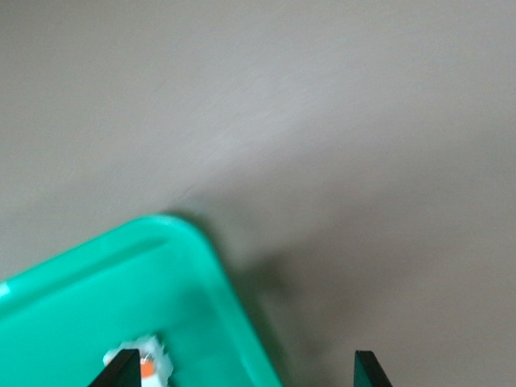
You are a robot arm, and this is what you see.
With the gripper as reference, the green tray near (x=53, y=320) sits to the left.
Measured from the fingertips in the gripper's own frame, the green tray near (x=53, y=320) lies 15.2 cm left, 2.1 cm down and 10.2 cm forward.
